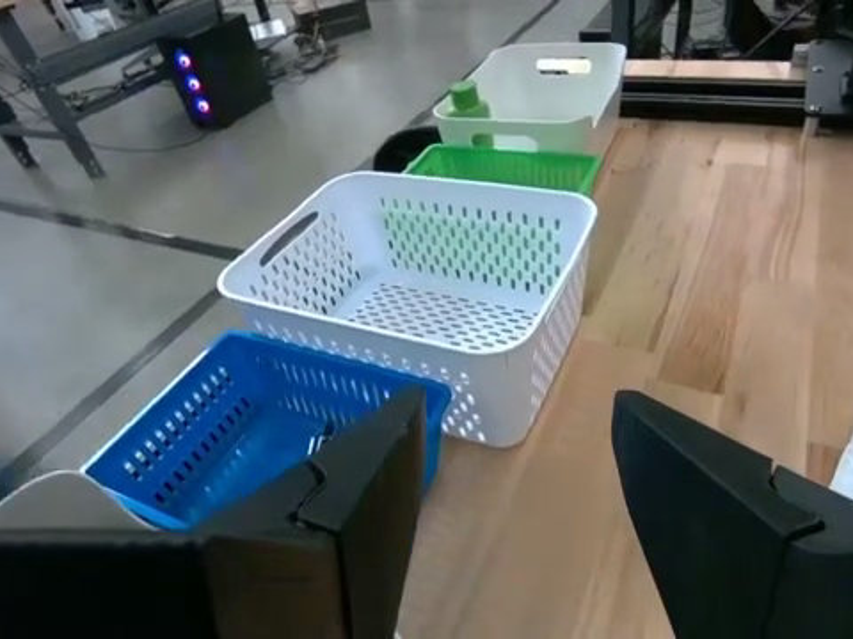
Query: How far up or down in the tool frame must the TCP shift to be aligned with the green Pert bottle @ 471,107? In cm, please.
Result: up: 6.2
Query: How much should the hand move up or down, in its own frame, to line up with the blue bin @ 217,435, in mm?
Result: down: 120
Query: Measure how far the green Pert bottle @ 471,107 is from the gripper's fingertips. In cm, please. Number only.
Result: 43.1
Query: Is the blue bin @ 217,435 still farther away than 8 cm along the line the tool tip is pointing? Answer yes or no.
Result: yes
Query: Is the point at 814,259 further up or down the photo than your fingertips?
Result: up
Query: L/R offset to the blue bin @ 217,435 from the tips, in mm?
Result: left: 160
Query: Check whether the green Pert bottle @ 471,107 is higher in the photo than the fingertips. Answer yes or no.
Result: yes
